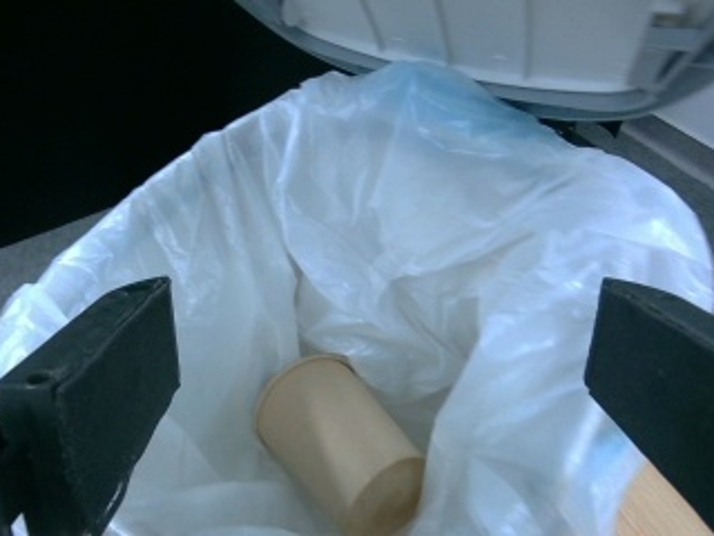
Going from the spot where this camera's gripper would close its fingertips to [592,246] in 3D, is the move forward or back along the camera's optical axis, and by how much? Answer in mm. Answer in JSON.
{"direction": "forward", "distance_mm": 54}

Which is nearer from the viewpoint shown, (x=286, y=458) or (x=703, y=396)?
(x=703, y=396)

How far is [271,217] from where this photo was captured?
0.804 ft

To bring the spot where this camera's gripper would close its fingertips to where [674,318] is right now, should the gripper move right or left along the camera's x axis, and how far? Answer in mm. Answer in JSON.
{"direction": "right", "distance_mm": 45}

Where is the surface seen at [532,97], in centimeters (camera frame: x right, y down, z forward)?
(7.0, -6.8, 19.6)

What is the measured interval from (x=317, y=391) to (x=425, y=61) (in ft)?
0.56

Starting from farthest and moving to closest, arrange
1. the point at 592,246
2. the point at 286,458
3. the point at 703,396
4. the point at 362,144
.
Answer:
the point at 286,458 > the point at 362,144 > the point at 592,246 > the point at 703,396

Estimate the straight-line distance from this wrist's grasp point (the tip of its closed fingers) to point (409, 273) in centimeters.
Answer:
14.4

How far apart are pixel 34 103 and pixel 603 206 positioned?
0.94 m

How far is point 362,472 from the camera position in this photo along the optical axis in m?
0.22

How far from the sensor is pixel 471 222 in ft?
0.72

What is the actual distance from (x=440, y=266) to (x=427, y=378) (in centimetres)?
6.9

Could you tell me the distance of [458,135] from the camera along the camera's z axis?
0.20 m

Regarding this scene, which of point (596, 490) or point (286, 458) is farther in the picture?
point (286, 458)

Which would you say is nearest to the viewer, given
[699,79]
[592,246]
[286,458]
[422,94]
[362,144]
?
[699,79]

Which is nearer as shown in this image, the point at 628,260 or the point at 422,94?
the point at 628,260

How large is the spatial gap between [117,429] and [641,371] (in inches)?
3.33

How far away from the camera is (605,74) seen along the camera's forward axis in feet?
0.56

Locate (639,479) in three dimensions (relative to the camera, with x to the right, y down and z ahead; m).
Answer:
(0.197, 0.148, 0.345)

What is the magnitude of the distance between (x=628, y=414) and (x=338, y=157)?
0.18 metres

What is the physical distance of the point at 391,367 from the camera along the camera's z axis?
0.28 metres

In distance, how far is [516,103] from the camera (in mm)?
206

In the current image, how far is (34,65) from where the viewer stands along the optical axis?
2.479 feet

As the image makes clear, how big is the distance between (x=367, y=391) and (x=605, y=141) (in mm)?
1602

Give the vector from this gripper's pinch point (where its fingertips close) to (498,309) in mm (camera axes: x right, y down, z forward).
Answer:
(47, 9, 65)

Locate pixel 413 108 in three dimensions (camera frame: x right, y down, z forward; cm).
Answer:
(2.4, -6.8, 20.7)

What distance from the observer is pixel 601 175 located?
18.4 centimetres
